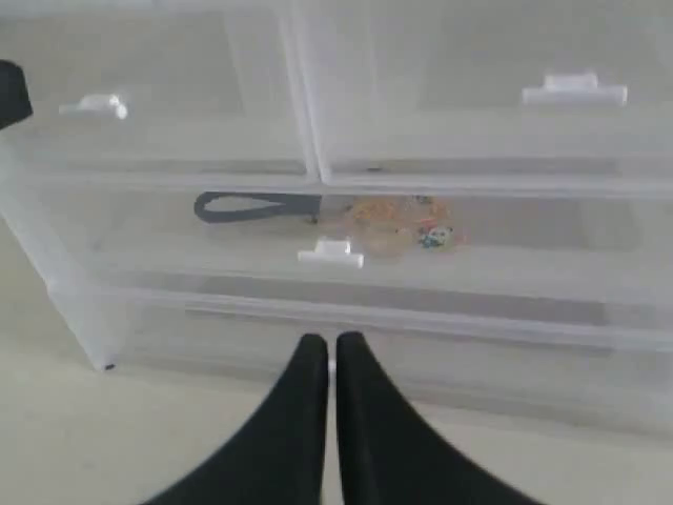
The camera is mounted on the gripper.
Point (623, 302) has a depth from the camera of 22 cm.
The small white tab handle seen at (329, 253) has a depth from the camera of 25 cm.
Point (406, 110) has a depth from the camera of 19 cm.
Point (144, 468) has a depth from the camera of 28 cm.
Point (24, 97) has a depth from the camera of 21 cm.
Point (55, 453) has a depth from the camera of 29 cm.
